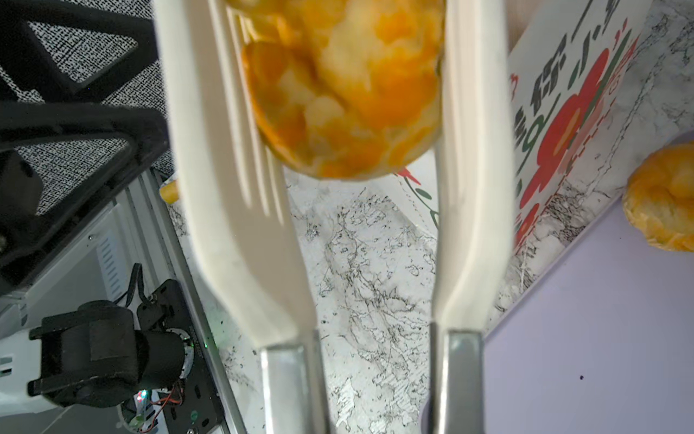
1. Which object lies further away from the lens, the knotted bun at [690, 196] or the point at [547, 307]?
I'd go with the point at [547, 307].
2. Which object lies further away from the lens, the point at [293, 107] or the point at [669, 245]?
I'd go with the point at [669, 245].
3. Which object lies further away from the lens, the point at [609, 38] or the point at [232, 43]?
I'd go with the point at [609, 38].
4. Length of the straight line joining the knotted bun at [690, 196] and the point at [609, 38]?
About 14.7 cm.
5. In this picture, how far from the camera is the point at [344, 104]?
I'd estimate 7.5 cm.
